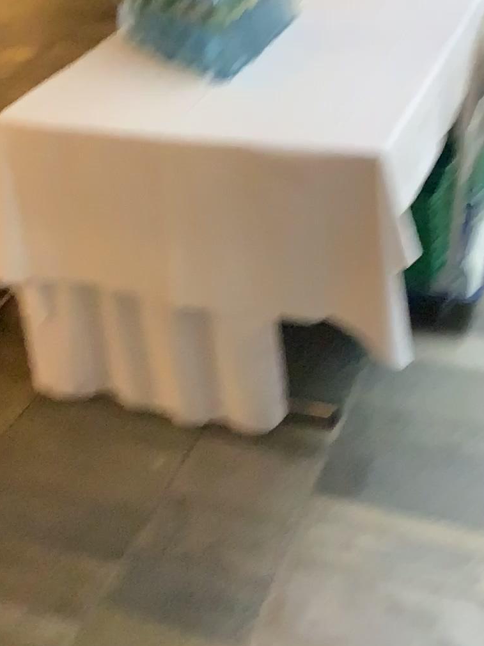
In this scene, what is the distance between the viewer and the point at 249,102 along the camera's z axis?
1981 millimetres

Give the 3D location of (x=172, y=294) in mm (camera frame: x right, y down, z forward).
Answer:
(-156, -65, 2294)

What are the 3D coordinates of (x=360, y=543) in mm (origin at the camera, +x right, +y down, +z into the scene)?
(222, 415, 1972)

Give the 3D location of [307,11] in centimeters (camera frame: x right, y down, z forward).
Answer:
(15, -69, 224)

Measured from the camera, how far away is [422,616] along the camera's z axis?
1832 millimetres

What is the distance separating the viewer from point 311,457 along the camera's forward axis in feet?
7.14

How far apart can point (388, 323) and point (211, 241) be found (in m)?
0.41

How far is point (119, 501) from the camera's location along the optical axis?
2127 millimetres

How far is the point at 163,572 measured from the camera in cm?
196

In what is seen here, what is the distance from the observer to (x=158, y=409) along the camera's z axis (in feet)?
7.79

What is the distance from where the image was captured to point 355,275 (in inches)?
83.0

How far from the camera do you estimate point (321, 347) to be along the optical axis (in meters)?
2.38

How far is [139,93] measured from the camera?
210 cm
